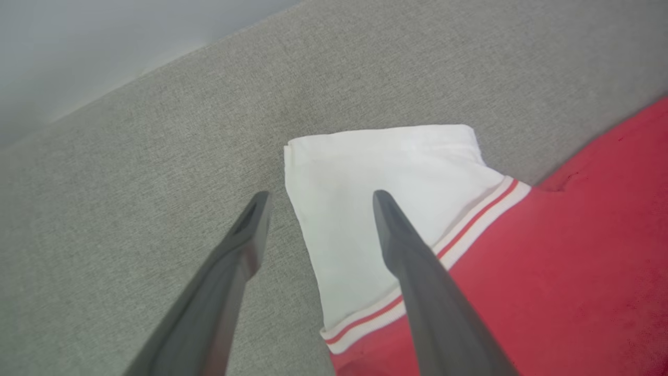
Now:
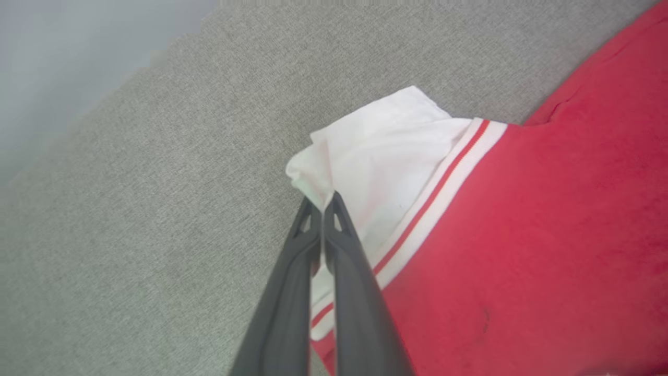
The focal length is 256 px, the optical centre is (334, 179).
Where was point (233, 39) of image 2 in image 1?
[290, 53]
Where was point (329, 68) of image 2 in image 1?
[378, 102]
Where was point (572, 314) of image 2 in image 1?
[554, 356]
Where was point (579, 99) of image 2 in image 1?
[584, 172]
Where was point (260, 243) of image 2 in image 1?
[290, 254]
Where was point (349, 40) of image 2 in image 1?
[399, 80]
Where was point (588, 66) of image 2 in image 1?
[595, 145]
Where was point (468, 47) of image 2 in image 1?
[501, 108]
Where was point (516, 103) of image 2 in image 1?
[534, 166]
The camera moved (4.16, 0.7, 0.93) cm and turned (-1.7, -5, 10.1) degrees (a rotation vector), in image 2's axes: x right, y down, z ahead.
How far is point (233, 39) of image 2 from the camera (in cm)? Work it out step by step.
Same point in image 1: (290, 53)
Lens distortion: small
Without the rotation = (290, 53) rotated by (1.7, 5, -10.1) degrees = (290, 53)
Disparity in x = 290 - 233 = 57 px
Pixels from centre = 290 - 334 = -44 px
Depth = (focal length × move right - pixels from centre × move ahead) / disparity = (256 × 4.16 - (-44) × 0.93) / 57 = (1064.96 - (-40.92)) / 57 = 1105.88 / 57 = 19.4 cm
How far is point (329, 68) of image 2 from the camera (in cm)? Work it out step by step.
Same point in image 1: (378, 102)
Lens distortion: small
Without the rotation = (378, 102) rotated by (1.7, 5, -10.1) degrees = (386, 84)
Disparity in x = 386 - 329 = 57 px
Pixels from centre = 386 - 334 = 52 px
Depth = (focal length × move right - pixels from centre × move ahead) / disparity = (256 × 4.16 - 52 × 0.93) / 57 = (1064.96 - 48.36) / 57 = 1016.6 / 57 = 17.8 cm
